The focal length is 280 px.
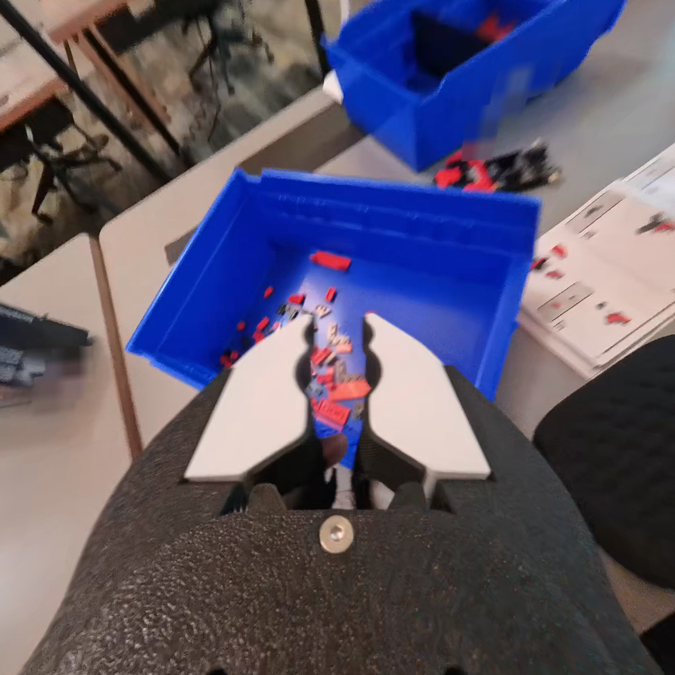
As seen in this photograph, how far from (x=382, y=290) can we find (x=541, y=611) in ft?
0.950

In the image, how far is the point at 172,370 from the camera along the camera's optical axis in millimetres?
229

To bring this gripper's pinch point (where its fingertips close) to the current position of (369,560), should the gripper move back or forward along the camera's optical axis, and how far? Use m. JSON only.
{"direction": "back", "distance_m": 0.098}

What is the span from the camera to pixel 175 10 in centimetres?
110.9

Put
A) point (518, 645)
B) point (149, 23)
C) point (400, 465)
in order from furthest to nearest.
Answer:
point (149, 23) → point (400, 465) → point (518, 645)

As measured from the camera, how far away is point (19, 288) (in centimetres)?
49.1

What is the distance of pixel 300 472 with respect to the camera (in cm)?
7.4

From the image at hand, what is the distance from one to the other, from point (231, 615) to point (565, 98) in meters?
0.577

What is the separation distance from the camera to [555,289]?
277 mm

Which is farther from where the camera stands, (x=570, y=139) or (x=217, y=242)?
(x=570, y=139)

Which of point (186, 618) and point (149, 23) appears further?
point (149, 23)

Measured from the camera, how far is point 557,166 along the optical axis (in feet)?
1.094

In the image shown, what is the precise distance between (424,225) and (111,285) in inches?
18.87

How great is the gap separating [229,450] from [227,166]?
1.862ft

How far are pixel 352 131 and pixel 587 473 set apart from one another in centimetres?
52.0

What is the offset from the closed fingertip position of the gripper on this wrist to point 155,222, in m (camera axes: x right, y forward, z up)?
(-0.312, 0.342, 0.188)

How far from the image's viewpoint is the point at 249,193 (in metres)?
0.311

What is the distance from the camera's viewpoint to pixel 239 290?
0.337 meters

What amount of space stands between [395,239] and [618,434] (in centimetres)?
23.8

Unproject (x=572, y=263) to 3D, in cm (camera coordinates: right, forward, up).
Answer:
(23.5, 28.3, 7.3)

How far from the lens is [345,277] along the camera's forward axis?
334mm

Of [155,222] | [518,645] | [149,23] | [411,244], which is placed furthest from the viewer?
[149,23]

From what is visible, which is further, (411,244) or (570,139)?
(570,139)

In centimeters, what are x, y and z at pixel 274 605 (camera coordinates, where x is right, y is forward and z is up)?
(-0.9, 4.2, -4.0)

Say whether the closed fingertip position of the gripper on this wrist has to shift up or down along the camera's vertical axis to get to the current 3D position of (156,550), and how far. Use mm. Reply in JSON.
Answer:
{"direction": "down", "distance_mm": 47}

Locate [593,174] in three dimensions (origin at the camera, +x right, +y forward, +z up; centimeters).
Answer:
(28.7, 31.7, 18.3)

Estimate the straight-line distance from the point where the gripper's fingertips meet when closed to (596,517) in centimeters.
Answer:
22.8
